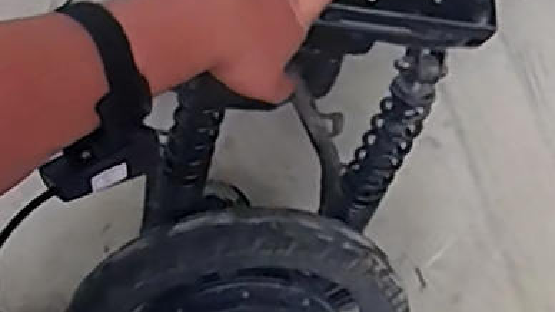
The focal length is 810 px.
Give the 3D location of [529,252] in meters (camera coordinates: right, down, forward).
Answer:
(0.365, 0.140, 1.212)

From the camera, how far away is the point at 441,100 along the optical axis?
1278mm

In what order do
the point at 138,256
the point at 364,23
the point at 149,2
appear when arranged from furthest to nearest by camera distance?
the point at 138,256 > the point at 364,23 > the point at 149,2

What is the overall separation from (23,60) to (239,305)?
1.561 ft

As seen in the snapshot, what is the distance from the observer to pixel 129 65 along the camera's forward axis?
44.3 centimetres

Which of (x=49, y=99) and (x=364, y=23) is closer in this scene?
(x=49, y=99)

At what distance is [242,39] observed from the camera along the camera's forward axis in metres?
0.508

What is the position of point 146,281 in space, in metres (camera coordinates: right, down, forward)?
(-0.124, 0.119, 0.762)

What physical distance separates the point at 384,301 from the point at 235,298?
158 millimetres

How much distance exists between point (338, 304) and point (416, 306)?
0.961 ft

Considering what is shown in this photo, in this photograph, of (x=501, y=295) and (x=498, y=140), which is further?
(x=498, y=140)

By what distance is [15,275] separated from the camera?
3.425ft

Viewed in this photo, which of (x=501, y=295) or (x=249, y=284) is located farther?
(x=501, y=295)

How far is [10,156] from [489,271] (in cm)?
89.2

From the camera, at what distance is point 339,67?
1.206 meters

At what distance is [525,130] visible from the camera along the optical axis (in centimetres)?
128.5

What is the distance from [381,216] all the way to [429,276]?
112mm

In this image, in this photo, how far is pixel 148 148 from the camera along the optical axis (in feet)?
1.607

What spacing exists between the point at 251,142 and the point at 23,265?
0.377 meters

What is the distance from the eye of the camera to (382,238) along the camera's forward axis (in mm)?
1198

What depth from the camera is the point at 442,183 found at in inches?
49.08

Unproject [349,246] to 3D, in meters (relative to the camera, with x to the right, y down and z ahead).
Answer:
(0.070, 0.089, 0.800)

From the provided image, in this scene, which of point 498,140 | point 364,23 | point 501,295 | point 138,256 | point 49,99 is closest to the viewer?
point 49,99
